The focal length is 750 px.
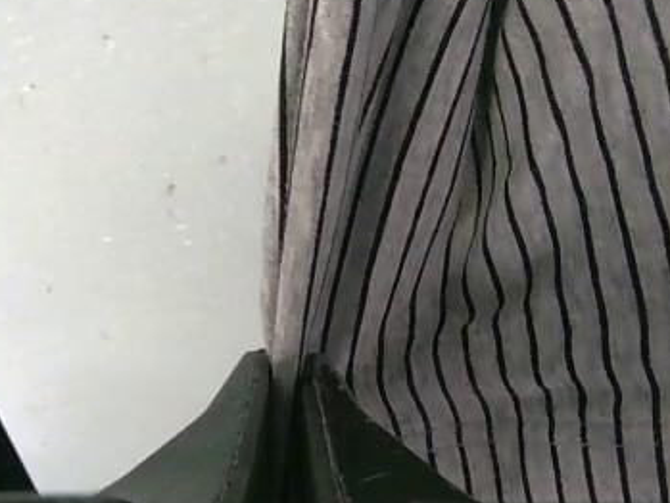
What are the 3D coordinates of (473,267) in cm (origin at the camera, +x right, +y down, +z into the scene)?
(2.6, 0.3, 14.8)

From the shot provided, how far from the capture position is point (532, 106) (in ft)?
0.445

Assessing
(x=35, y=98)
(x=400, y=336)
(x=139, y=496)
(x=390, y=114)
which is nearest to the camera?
(x=139, y=496)

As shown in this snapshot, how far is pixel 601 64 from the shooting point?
12.9 centimetres

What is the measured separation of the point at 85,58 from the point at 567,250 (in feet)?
0.414

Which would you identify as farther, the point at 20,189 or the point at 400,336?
the point at 20,189

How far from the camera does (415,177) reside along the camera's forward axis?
0.452ft

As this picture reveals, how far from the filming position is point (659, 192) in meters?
0.134

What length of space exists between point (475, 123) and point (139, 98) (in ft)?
0.290

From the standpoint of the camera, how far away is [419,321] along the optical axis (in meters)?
0.153

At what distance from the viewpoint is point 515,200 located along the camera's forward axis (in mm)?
142

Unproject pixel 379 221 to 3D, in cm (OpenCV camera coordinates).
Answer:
(0.8, -0.6, 14.0)

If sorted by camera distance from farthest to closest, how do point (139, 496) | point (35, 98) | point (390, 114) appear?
1. point (35, 98)
2. point (390, 114)
3. point (139, 496)

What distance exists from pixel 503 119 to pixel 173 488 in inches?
3.57

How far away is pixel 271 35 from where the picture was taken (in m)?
0.161

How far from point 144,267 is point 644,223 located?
132 millimetres

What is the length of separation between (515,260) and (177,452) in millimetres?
79

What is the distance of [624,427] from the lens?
15.0 centimetres

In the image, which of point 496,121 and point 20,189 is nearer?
point 496,121

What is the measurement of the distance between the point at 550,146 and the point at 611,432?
5.9cm

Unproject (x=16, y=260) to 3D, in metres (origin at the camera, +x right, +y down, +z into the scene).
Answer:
(-0.105, 0.002, 0.240)

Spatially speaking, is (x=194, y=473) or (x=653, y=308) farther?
(x=653, y=308)

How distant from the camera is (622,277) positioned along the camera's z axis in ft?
0.462
